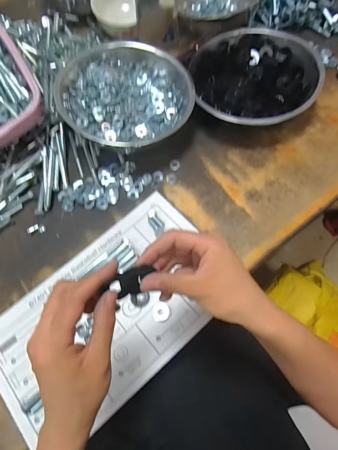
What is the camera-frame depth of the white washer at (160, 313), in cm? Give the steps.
Opposite edges: (161, 301), (161, 322)
Actual span parallel to the image plane ≈ 3.1 cm
Span in pixels = 322 - 301 = 21 px
Focal length ≈ 280 px
Distance = focal length * actual span / span in pixels = 280 * 3.1 / 21 = 41.3 cm
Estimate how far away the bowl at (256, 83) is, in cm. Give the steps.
Opposite edges: (189, 72), (325, 72)
Actual span parallel to the image plane ≈ 27.4 cm
Span in pixels = 325 - 189 = 136 px
Distance = focal length * actual span / span in pixels = 280 * 27.4 / 136 = 56.4 cm
